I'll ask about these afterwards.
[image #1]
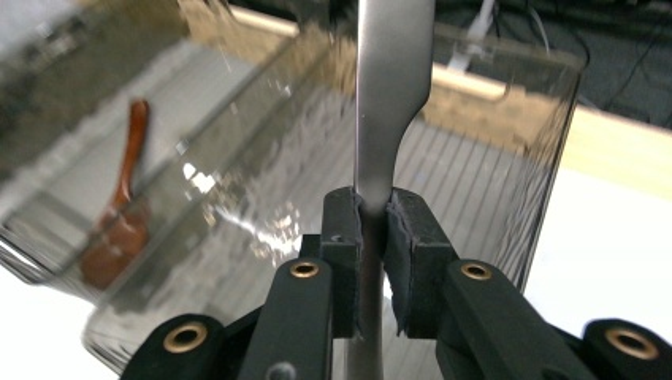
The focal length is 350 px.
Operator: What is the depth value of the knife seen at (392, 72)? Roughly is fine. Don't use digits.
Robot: Nine centimetres
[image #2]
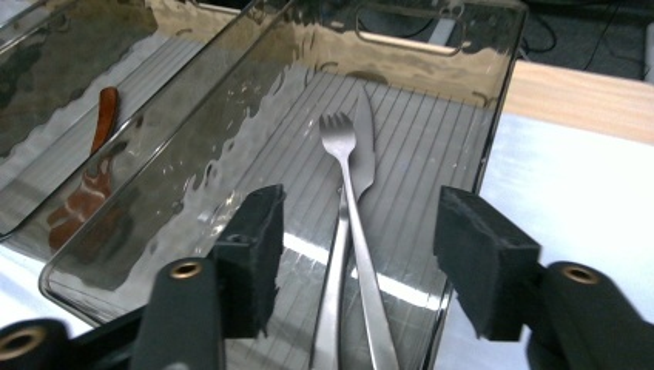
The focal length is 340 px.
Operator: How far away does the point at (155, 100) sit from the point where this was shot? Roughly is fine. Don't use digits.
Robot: Twenty centimetres
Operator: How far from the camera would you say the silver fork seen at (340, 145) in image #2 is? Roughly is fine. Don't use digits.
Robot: Twenty-three centimetres
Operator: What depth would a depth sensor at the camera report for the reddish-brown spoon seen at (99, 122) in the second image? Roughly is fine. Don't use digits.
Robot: Twenty-nine centimetres
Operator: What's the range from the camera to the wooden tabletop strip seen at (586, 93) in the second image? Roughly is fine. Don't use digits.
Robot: Twenty-eight centimetres
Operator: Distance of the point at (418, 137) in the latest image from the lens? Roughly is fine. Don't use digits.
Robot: Twenty-five centimetres
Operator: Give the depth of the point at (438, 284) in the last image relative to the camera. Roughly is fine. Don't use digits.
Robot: Nineteen centimetres
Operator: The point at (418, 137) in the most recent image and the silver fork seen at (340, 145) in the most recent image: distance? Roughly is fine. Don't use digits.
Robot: Seven centimetres
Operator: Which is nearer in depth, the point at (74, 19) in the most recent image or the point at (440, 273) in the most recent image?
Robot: The point at (440, 273) in the most recent image
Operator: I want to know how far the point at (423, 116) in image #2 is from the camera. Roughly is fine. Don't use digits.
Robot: Twenty-seven centimetres
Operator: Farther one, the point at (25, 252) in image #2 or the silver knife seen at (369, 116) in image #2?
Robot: The silver knife seen at (369, 116) in image #2
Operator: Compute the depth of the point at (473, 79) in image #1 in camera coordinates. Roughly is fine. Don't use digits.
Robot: Twenty-five centimetres
